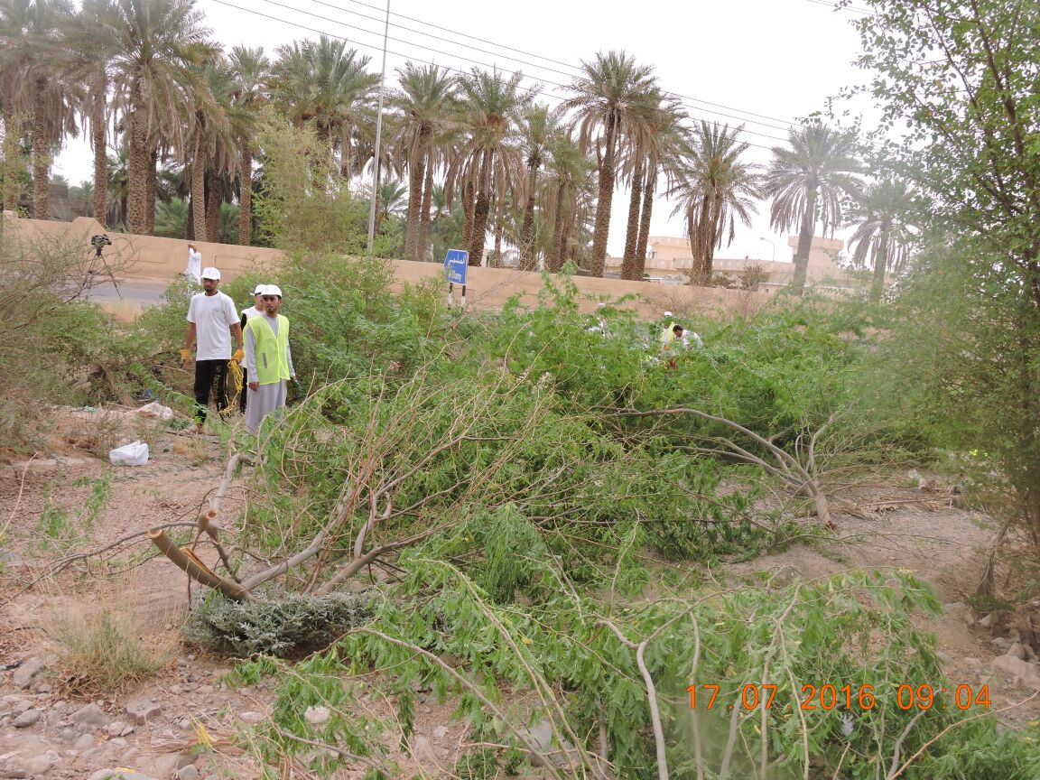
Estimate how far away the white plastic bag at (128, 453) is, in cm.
675.8
